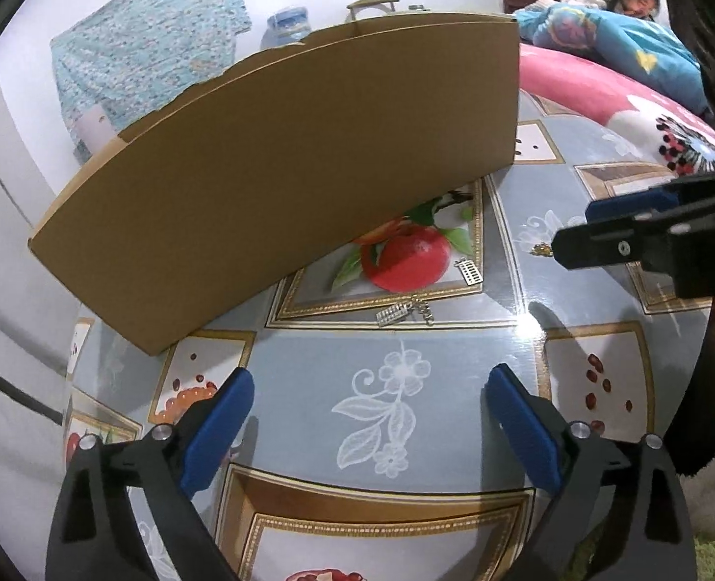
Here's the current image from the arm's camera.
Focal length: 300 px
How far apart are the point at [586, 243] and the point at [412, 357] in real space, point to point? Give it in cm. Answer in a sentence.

From the point at [586, 243] to the point at [412, 357] it is 9.1 centimetres.

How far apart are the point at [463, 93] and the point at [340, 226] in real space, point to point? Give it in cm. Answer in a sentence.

From the point at [463, 93] to the point at [340, 226] it is 10.5 centimetres.

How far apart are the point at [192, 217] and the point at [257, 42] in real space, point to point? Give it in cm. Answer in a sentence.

From the point at [192, 217] to the point at [257, 42] it is 208.9 centimetres.

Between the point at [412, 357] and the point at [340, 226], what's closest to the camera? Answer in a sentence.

Depth-wise, of the point at [412, 357] and the point at [340, 226], the nearer is the point at [412, 357].

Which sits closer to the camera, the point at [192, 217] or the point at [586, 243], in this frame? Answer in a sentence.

Comparing the point at [192, 217] with the point at [586, 243], the nearer to the camera is the point at [586, 243].

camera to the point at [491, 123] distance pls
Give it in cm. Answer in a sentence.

The camera's distance to the point at [491, 123] comes out to 15.8 centimetres.

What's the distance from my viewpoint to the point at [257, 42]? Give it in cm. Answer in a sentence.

Seen from the camera, the point at [257, 42] lies at a depth of 137.0 centimetres.

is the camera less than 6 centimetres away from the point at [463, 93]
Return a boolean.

False

